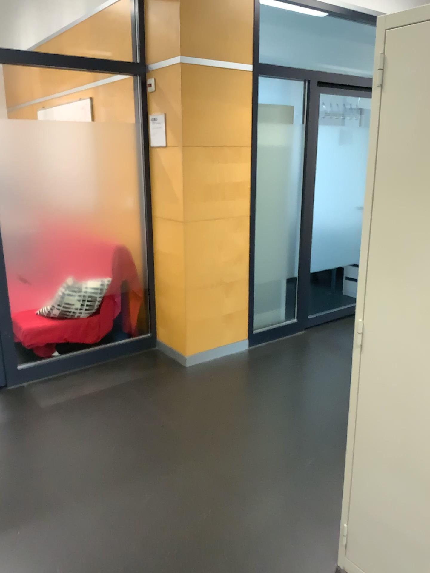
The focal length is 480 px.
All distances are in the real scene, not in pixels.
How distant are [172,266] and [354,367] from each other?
6.88 ft

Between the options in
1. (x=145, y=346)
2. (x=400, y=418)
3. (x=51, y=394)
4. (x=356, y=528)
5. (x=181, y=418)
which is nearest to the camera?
(x=400, y=418)

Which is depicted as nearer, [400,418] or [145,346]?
[400,418]

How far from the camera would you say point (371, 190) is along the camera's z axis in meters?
1.44

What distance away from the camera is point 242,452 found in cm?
252

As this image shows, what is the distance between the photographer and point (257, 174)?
368cm

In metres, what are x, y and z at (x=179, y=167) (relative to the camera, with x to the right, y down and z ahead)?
(-0.24, -0.76, 3.25)

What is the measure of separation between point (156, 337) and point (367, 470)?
96.9 inches

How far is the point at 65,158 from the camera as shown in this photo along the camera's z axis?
3.21 m

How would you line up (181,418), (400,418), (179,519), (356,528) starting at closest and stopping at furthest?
(400,418) < (356,528) < (179,519) < (181,418)

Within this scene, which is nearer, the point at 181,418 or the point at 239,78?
the point at 181,418

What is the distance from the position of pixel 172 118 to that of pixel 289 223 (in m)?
1.35

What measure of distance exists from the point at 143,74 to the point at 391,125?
233cm

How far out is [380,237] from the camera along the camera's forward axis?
144 cm

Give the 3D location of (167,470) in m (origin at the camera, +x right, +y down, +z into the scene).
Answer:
(-0.23, 0.94, 2.38)

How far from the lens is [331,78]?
12.5 feet

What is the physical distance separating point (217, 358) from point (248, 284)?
0.62m

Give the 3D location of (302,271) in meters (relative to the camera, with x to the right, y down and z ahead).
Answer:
(0.75, -0.08, 4.09)

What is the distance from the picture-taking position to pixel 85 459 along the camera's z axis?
246cm

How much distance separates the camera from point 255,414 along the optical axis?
2881mm

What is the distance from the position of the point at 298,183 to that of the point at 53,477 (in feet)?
9.06

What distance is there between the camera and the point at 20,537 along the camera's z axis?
6.45 ft
